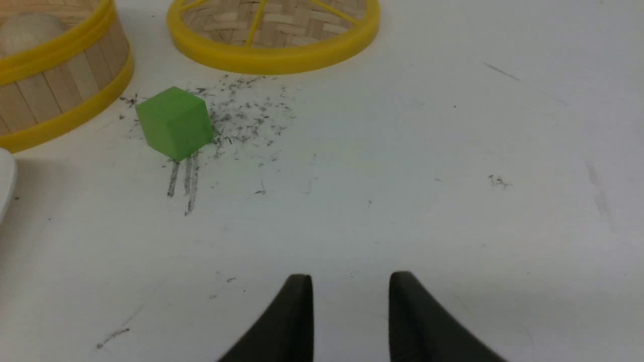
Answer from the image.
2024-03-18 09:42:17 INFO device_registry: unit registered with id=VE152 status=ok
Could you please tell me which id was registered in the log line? The registered id is VE152.
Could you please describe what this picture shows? A scuffed white tabletop holds a small green block near a round, yellow-rimmed woven object and a partly visible round container with a pale rounded item inside, with two dark gripper fingers at the bottom edge.
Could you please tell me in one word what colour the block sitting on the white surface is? Green
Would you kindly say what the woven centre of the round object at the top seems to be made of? Woven bamboo or similar
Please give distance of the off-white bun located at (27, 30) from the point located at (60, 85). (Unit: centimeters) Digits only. 4.6
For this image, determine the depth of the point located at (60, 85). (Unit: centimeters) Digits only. 33.4
